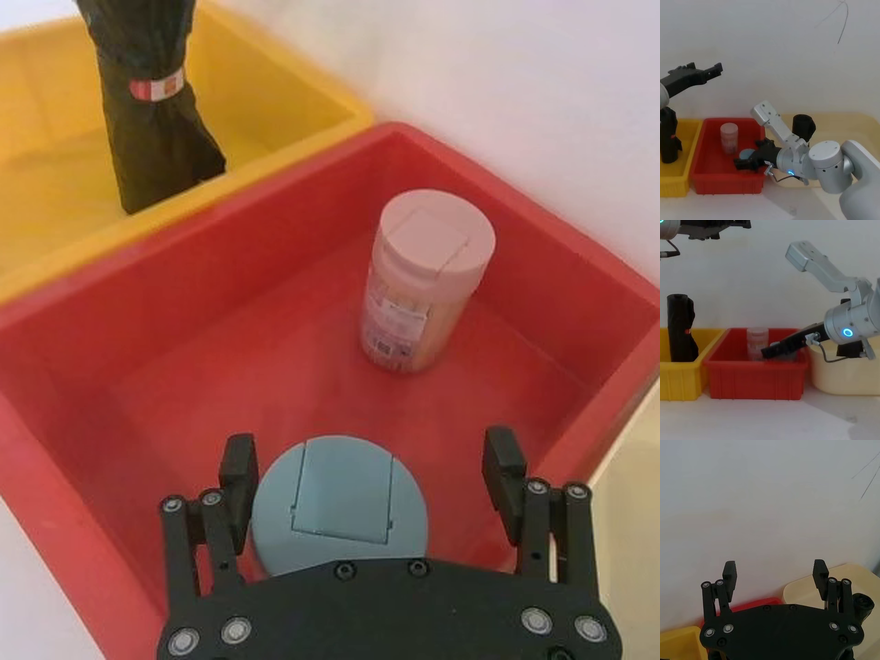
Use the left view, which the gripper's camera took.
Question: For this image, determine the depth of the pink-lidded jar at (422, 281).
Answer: The pink-lidded jar at (422, 281) lies at roughly 8.5 in from the camera.

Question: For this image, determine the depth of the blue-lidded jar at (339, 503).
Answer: The blue-lidded jar at (339, 503) lies at roughly 5.9 in from the camera.

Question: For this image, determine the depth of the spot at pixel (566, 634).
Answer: The spot at pixel (566, 634) lies at roughly 3.7 in from the camera.

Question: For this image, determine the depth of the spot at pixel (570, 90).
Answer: The spot at pixel (570, 90) lies at roughly 9.5 in from the camera.

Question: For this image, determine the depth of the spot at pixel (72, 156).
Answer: The spot at pixel (72, 156) lies at roughly 13.5 in from the camera.

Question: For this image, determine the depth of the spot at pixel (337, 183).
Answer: The spot at pixel (337, 183) lies at roughly 10.9 in from the camera.

